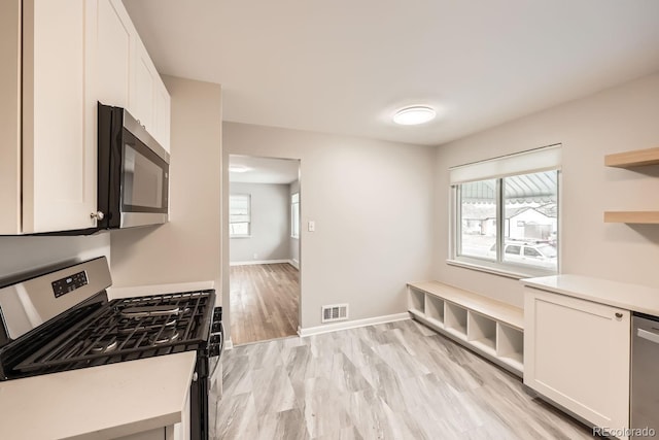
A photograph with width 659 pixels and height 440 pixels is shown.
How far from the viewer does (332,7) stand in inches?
51.4

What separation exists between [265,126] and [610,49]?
9.07 feet

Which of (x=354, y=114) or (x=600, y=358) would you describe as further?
(x=354, y=114)

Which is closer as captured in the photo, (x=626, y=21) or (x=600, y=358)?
(x=626, y=21)

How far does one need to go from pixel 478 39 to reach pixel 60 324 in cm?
251

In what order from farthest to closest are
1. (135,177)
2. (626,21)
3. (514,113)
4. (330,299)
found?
(330,299) → (514,113) → (626,21) → (135,177)

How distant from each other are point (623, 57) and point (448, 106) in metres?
1.08

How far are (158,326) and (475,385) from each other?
2379 mm

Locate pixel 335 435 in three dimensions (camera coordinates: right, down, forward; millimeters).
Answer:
(36, 1377, 1701)

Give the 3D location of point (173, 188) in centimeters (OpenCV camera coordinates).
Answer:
(-115, -23, 195)

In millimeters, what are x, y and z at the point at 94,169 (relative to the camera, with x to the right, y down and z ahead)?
(-775, -166, 875)

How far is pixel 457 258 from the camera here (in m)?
3.53

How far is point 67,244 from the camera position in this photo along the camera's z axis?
130 cm

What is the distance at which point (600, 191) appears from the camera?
2.13 m

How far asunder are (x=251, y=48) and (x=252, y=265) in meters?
6.63

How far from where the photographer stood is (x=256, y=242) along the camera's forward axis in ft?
25.4

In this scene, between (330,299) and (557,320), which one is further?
(330,299)

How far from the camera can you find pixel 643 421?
146 cm

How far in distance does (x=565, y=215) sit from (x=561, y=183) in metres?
0.29

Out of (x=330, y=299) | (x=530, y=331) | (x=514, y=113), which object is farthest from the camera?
(x=330, y=299)

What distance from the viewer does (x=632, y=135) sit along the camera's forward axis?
1.96 m

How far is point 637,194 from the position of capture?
75.7 inches

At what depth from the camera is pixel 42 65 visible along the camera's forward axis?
637mm
